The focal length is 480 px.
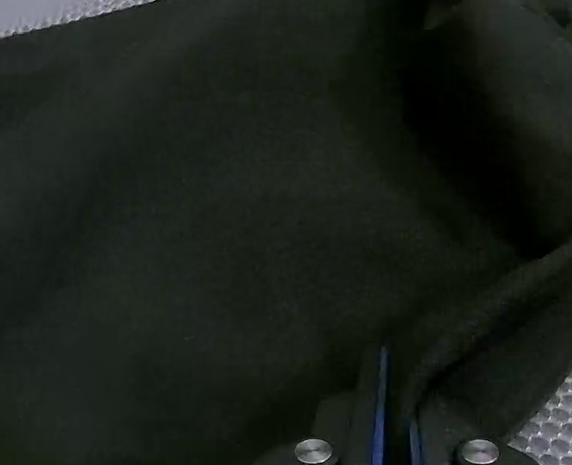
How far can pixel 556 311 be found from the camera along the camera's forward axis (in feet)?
0.415

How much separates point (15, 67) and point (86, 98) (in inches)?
1.90

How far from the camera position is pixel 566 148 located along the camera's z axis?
0.129 meters

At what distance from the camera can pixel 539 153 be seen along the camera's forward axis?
5.12 inches

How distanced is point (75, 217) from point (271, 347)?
69mm

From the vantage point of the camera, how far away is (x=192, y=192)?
139 mm

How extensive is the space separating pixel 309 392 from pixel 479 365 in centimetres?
4.5

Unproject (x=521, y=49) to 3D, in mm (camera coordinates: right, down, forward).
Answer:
(76, -62, 137)

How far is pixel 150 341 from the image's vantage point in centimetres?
11.5

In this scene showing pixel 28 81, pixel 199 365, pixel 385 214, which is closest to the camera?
pixel 199 365

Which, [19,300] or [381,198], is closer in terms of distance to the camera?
[19,300]

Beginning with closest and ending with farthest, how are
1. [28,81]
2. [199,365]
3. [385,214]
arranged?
[199,365], [385,214], [28,81]

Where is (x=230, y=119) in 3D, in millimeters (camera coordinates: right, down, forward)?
(-19, -37, 155)

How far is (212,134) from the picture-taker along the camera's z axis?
0.151 metres

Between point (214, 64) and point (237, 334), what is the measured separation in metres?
0.100

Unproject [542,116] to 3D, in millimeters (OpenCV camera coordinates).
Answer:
(79, -37, 131)

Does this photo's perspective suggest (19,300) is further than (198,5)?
No

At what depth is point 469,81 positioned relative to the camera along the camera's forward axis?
0.465ft

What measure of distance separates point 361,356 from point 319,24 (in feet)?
0.442

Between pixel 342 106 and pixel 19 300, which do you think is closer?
pixel 19 300

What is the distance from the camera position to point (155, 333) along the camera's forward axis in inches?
4.59

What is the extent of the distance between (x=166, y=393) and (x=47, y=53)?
0.148m

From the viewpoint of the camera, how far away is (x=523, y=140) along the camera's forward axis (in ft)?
0.431
